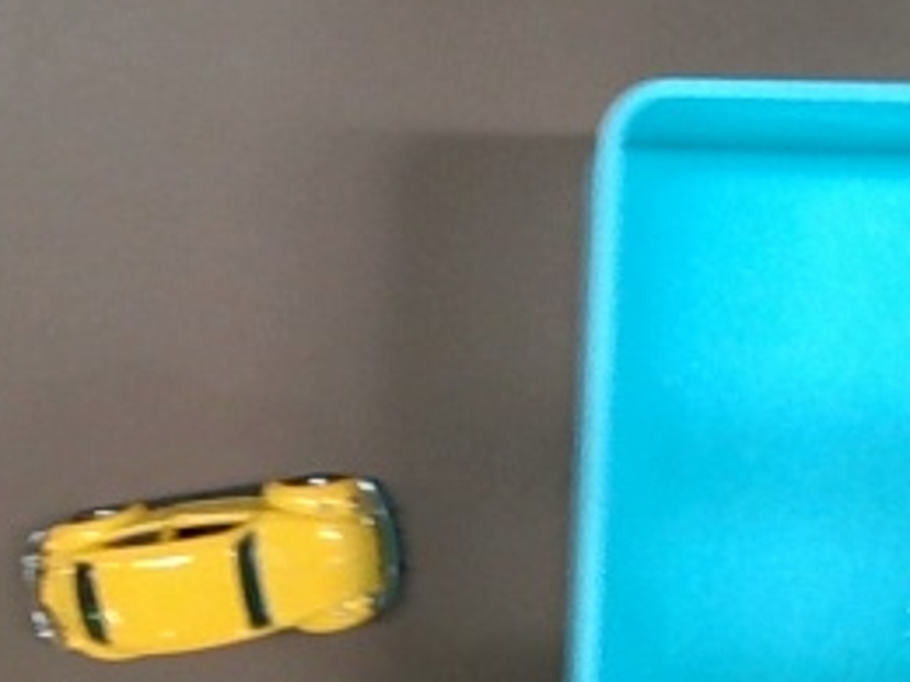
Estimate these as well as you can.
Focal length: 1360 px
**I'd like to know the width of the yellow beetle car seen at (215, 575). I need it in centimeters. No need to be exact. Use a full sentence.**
The real-world width of the yellow beetle car seen at (215, 575) is close to 5 cm.

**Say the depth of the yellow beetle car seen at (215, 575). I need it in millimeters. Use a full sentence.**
The yellow beetle car seen at (215, 575) is at a depth of 396 mm.

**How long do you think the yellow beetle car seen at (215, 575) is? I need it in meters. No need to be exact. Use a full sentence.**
From one end to the other, the yellow beetle car seen at (215, 575) is roughly 0.11 m.

